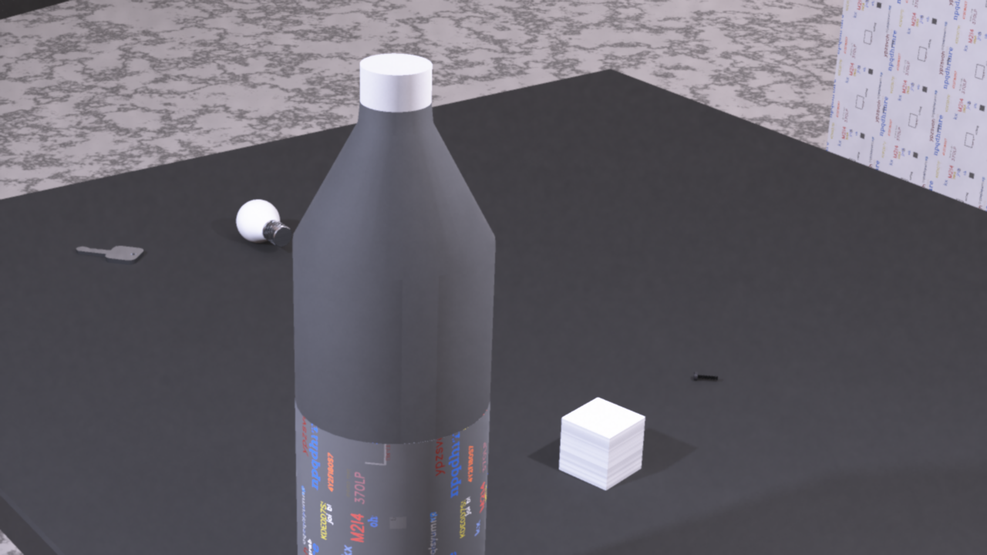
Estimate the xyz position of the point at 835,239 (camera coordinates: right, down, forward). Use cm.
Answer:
(27.3, -3.0, 137.0)

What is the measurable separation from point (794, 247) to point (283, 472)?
0.52 m

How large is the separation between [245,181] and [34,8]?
3.70 meters

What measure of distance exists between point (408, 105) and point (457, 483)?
0.17 meters

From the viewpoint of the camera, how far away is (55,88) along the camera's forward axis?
14.017ft

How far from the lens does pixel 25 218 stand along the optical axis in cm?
135.5

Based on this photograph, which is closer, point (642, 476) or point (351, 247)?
point (351, 247)

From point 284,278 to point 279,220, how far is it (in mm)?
67

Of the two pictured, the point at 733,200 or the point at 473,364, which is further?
the point at 733,200

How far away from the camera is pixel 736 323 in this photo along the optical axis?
4.006ft

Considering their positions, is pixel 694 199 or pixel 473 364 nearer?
pixel 473 364

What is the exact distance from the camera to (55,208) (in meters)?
1.38

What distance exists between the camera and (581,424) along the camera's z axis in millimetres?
1006

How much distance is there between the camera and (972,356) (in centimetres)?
118.4

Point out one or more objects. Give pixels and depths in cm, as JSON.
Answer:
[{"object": "bulb", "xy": [262, 223], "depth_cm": 130.2}, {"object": "key", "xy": [115, 253], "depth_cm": 128.8}]

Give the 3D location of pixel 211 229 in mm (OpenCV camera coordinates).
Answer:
(-221, -38, 1347)

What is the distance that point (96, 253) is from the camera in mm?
1290

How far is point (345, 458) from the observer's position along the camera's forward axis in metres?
0.74
